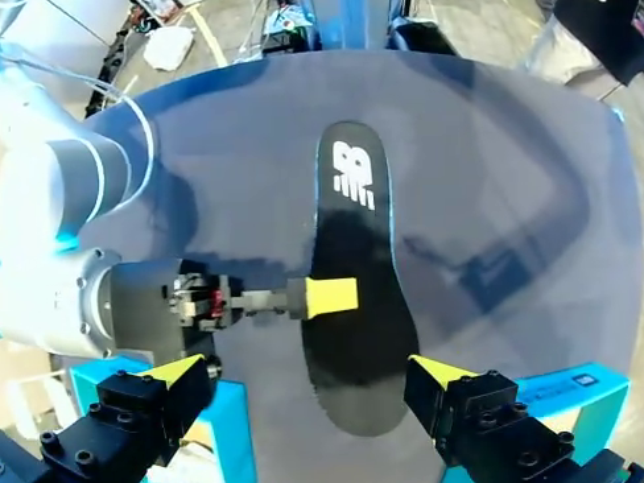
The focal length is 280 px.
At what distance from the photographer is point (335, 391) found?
0.625 feet

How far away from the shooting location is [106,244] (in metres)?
0.505

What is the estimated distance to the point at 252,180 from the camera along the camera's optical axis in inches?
18.43

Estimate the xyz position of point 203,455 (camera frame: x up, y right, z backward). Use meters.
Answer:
(-0.441, -0.239, -0.411)

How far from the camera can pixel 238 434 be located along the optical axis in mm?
390

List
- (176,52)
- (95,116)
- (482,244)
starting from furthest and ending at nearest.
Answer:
(176,52) > (95,116) > (482,244)

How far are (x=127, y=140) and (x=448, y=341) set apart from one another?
2.599 ft

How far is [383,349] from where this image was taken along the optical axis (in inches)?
7.51

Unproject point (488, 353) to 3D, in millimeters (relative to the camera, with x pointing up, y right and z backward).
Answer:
(-191, 297, -400)

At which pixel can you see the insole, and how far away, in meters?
[367,354], 0.191 meters

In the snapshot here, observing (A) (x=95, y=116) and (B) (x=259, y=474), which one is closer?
(B) (x=259, y=474)

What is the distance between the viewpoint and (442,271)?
0.421m

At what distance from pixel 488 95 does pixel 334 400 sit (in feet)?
1.887

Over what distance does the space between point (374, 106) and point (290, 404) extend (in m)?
0.552

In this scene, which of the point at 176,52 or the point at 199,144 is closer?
the point at 199,144

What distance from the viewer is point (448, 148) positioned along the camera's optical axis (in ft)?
1.417

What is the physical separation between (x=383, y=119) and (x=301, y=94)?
157 millimetres

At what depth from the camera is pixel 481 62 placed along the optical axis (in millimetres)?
430
